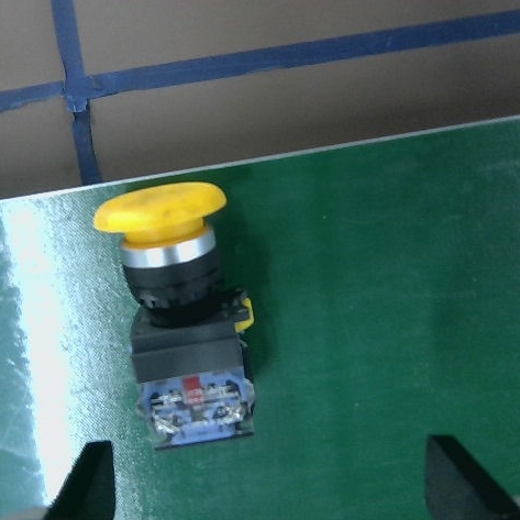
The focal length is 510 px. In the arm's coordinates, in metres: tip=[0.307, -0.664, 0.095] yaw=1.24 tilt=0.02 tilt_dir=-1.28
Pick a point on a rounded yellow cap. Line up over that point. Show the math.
Rounded yellow cap: at (162, 214)
Going straight down, the gripper lands at: (263, 420)
Gap right in the picture ≈ -0.030 m
Gap up in the picture ≈ 0.074 m
Picture right, in the arm's axes = (cos(yaw), sin(yaw)) = (cos(1.24), sin(1.24)) = (0.325, 0.946)
Picture up, in the arm's axes = (-sin(yaw), cos(yaw)) = (-0.946, 0.325)
Move = gap right · picture right + gap up · picture up = -0.030 · (0.325, 0.946) + 0.074 · (-0.946, 0.325) = (-0.080, -0.004) m
Goal = tip + move = (0.307, -0.664) + (-0.080, -0.004) = (0.227, -0.668) m
Distance to move = √((-0.080)² + (-0.004)²) = 0.080 m
Lined up to begin with (within 0.02 m)? 0.080 ≥ 0.02, so no
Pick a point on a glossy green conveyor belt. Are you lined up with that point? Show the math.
Glossy green conveyor belt: at (406, 266)
Going straight down, the gripper lands at: (263, 420)
Gap right in the picture ≈ 0.050 m
Gap up in the picture ≈ 0.055 m
Picture right, in the arm's axes = (cos(yaw), sin(yaw)) = (cos(1.24), sin(1.24)) = (0.325, 0.946)
Picture up, in the arm's axes = (-sin(yaw), cos(yaw)) = (-0.946, 0.325)
Move = gap right · picture right + gap up · picture up = 0.050 · (0.325, 0.946) + 0.055 · (-0.946, 0.325) = (-0.036, 0.065) m
Goal = tip + move = (0.307, -0.664) + (-0.036, 0.065) = (0.271, -0.599) m
Distance to move = √((-0.036)² + 0.065²) = 0.074 m
Lined up (within 0.02 m)? 0.074 ≥ 0.02, so no
